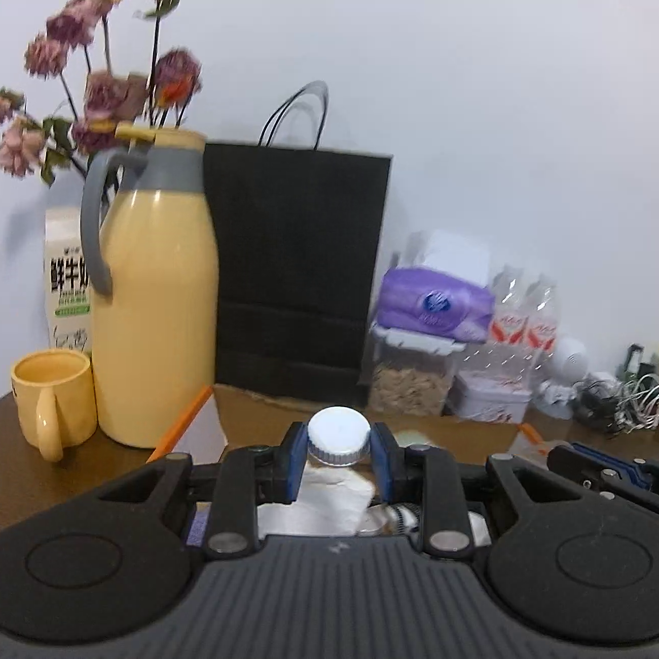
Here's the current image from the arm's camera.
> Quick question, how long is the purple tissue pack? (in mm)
Approx. 138 mm.
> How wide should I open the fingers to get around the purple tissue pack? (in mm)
Approx. 77 mm.
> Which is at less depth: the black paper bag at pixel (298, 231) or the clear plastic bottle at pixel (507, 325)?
The black paper bag.
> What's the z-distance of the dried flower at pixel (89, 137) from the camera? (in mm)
Approx. 304 mm.
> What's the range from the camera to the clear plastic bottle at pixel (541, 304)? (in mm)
Approx. 552 mm.
